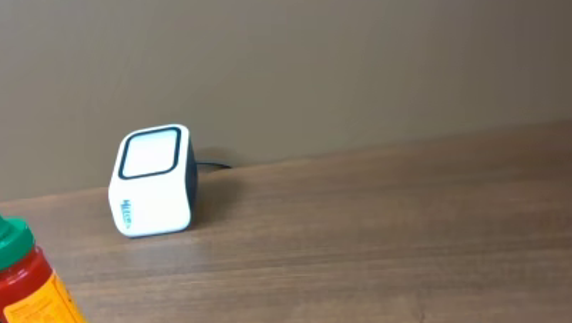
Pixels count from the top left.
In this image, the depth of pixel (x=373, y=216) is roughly 47.4 cm.
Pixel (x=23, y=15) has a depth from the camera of 55.4 cm.
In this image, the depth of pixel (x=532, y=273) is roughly 36.8 cm.
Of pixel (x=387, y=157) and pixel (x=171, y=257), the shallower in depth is pixel (x=171, y=257).
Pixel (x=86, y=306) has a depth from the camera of 40.5 cm.
